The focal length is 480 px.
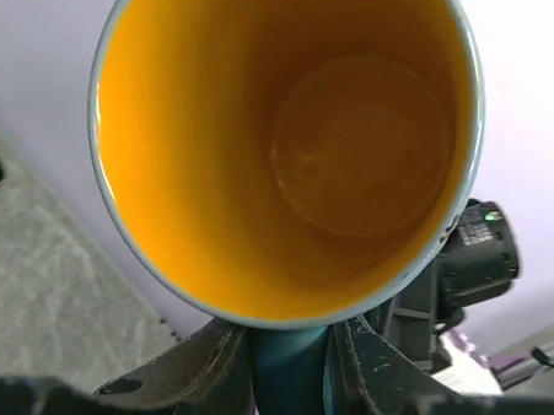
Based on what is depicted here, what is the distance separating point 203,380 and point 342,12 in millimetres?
96

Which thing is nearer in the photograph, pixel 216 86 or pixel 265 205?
pixel 216 86

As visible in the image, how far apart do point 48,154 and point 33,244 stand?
6.84 inches

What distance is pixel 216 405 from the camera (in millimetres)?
80

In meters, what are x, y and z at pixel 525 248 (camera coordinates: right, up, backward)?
(0.405, -0.066, -0.750)

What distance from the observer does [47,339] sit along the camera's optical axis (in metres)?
0.59

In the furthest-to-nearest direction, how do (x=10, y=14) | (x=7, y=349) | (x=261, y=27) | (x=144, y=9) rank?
(x=10, y=14) → (x=7, y=349) → (x=261, y=27) → (x=144, y=9)

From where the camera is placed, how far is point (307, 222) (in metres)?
0.16

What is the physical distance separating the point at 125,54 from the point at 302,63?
0.06 meters

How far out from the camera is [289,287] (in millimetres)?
120

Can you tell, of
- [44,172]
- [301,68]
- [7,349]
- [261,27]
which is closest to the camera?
[261,27]

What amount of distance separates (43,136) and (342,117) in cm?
70.7

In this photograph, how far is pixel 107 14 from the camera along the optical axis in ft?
2.24

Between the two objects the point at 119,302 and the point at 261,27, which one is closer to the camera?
the point at 261,27

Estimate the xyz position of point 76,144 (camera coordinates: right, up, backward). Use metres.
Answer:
(-0.299, 0.094, -0.755)

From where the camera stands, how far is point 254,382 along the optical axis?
121mm

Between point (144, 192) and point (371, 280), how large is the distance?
0.06 metres

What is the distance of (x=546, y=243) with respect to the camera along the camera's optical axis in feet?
2.44

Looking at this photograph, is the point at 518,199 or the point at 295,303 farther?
the point at 518,199

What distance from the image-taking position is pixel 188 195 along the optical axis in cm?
12.5

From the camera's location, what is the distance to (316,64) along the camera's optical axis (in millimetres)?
152

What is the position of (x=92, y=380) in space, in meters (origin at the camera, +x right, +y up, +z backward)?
(-0.233, -0.219, -0.613)

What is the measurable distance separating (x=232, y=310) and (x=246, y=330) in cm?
1.4
